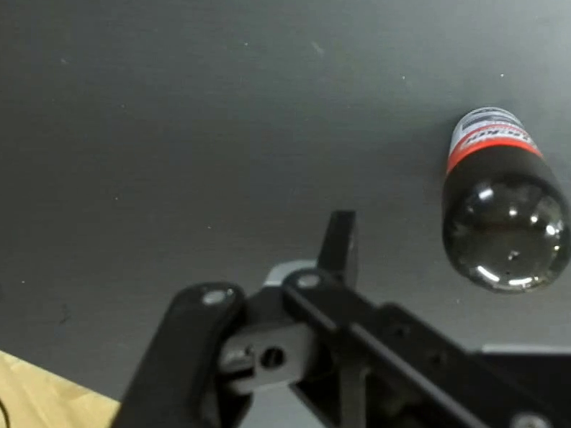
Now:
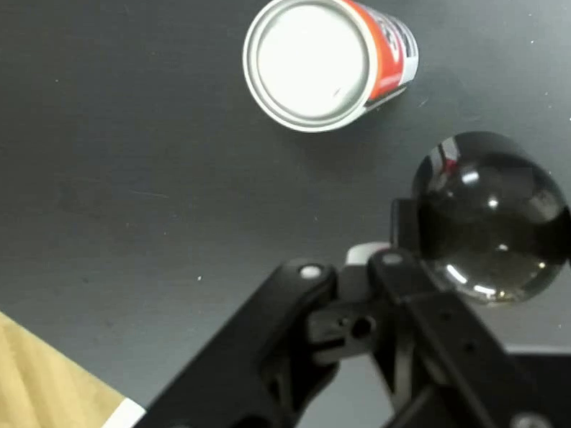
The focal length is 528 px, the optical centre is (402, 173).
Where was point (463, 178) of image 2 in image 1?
moved
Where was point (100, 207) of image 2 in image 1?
hidden
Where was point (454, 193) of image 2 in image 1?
moved
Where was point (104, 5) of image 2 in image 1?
[242, 155]
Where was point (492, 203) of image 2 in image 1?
moved
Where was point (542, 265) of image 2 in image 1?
moved
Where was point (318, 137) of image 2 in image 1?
hidden
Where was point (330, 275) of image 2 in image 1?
on the gripper
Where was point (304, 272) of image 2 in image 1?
on the gripper
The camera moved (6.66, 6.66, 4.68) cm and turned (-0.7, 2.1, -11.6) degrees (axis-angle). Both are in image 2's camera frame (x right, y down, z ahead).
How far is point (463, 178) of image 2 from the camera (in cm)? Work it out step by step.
Match in image 1: it moved, so can't triangulate
Depth by eye: about 17.1 cm
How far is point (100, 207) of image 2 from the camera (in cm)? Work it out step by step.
Match in image 1: hidden, so can't triangulate
Depth by eye: about 38.2 cm
